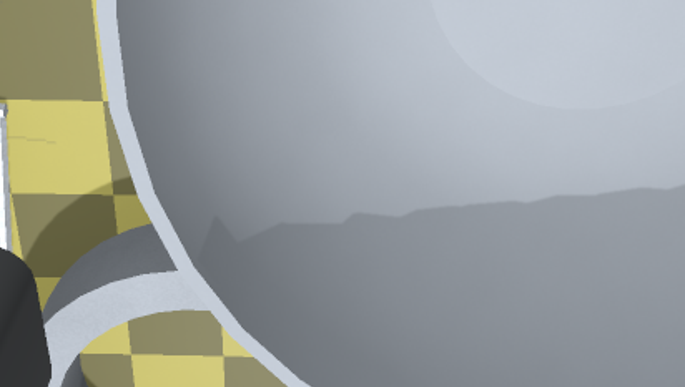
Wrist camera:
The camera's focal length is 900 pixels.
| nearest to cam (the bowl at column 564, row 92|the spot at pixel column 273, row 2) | The spot at pixel column 273, row 2. |
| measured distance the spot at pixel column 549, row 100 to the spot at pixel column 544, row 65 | 0.01 m. |
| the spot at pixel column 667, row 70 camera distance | 0.21 m. |
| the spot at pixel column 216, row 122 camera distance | 0.17 m. |
